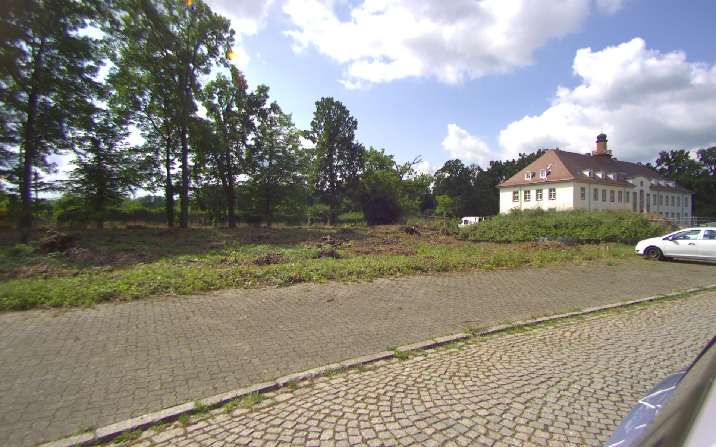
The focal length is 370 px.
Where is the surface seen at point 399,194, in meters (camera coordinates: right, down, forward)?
(9.26, -4.70, 73.83)

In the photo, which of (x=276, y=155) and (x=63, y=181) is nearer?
(x=63, y=181)

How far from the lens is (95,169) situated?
108ft

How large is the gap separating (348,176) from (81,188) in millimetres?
41365

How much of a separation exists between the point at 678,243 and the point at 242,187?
4436cm

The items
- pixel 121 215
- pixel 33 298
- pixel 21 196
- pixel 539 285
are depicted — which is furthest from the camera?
pixel 121 215

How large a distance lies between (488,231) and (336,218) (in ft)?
133

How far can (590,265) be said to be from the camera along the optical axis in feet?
43.0

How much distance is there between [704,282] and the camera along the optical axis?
32.1ft

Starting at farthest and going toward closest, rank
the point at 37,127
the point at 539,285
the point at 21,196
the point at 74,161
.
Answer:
the point at 74,161, the point at 37,127, the point at 21,196, the point at 539,285

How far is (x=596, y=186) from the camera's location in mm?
69703

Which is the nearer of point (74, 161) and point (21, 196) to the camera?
point (21, 196)

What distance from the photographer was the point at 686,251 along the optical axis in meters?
15.1

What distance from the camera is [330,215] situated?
61.9 m

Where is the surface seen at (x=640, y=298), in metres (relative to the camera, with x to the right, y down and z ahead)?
(6.08, 1.61, 7.83)

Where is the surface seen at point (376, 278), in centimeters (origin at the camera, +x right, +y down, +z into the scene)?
(60, 150, 970)

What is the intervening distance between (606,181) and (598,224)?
5277 centimetres

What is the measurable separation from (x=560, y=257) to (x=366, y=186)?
5360 cm

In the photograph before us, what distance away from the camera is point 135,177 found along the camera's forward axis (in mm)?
37544

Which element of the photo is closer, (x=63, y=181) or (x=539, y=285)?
(x=539, y=285)

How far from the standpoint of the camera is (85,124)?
106 ft

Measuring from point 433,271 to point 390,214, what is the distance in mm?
56775

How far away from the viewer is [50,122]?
94.7 ft
